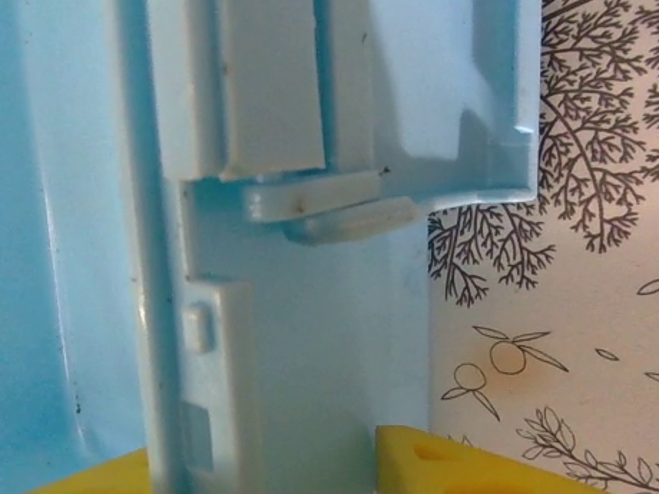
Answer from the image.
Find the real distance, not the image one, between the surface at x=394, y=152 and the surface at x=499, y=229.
2.8 cm

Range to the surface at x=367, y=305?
8.9 cm

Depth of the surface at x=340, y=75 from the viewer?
6.1 cm

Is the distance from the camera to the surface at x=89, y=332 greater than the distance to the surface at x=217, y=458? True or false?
true

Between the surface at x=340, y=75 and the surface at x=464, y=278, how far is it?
6.0 cm

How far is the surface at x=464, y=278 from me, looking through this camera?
11.0 cm

